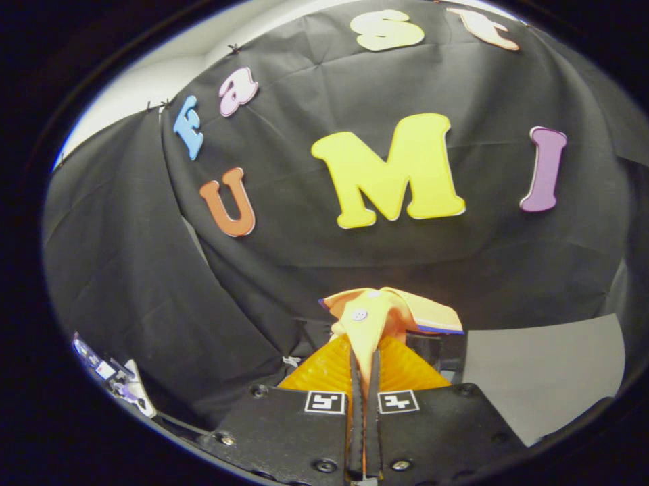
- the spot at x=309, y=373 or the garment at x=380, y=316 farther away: the garment at x=380, y=316
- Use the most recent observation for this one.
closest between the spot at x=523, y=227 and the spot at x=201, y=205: the spot at x=523, y=227
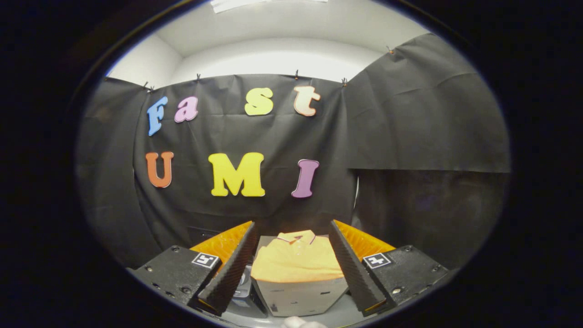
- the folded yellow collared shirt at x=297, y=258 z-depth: 0.414m
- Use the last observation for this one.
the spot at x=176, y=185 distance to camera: 0.780m
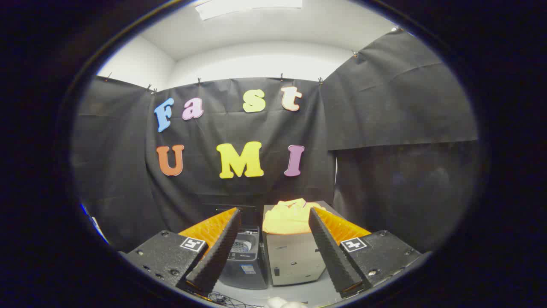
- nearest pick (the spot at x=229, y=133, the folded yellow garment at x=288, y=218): the folded yellow garment at x=288, y=218
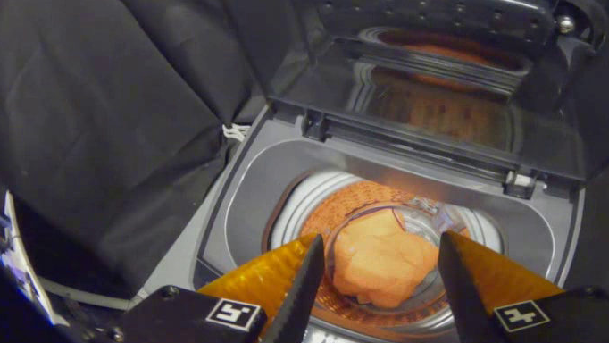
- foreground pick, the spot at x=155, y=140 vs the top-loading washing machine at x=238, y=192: the top-loading washing machine at x=238, y=192
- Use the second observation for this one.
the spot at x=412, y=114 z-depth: 0.405m
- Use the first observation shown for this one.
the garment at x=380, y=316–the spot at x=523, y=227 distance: 0.606m
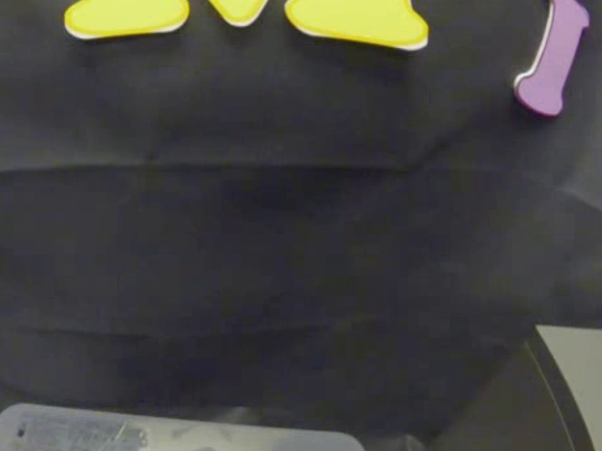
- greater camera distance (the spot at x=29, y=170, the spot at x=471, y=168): the spot at x=471, y=168
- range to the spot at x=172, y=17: 0.358m
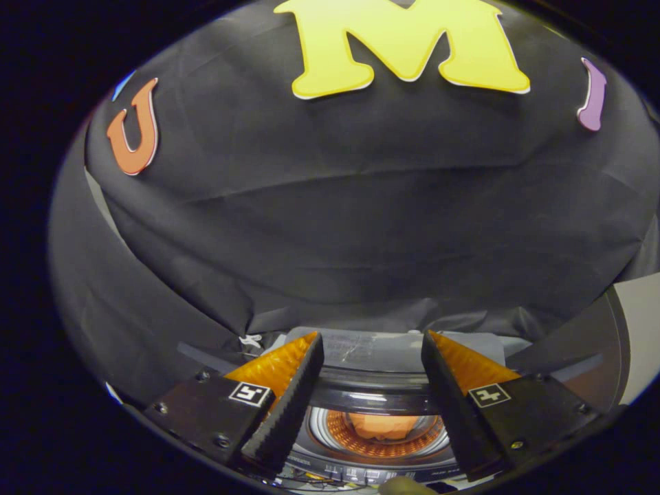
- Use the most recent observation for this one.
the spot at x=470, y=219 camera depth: 0.415m
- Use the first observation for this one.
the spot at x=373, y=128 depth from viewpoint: 0.461m
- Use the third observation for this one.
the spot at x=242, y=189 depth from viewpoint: 1.064m
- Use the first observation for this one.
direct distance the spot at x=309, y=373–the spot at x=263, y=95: 0.759m
